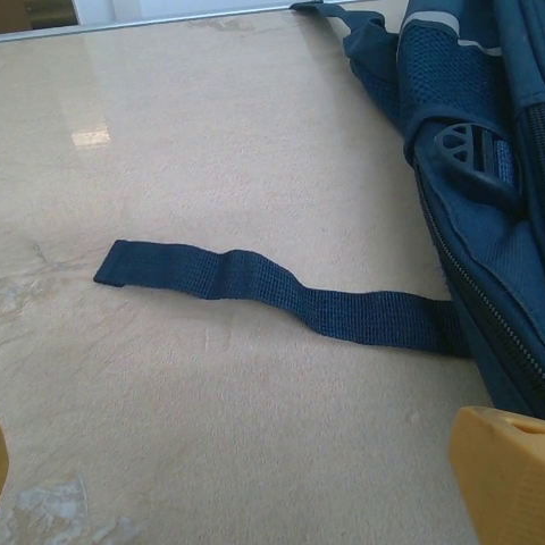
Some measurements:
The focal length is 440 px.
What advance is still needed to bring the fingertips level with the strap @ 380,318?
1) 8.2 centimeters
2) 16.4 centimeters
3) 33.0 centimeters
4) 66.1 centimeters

1)

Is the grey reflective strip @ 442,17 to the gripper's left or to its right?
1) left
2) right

2)

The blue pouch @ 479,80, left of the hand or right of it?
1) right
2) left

1)

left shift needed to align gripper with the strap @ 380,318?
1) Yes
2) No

2)

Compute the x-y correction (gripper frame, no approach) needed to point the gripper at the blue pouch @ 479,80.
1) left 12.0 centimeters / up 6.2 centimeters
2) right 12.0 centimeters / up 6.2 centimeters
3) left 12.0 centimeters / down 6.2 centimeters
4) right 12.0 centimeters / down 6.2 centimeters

2)

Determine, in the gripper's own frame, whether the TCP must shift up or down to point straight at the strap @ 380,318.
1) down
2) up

1)

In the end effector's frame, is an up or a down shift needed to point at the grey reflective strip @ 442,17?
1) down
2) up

2)

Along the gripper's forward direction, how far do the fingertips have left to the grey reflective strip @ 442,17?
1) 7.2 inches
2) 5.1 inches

1)

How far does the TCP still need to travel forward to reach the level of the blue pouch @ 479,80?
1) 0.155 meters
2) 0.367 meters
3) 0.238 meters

1)

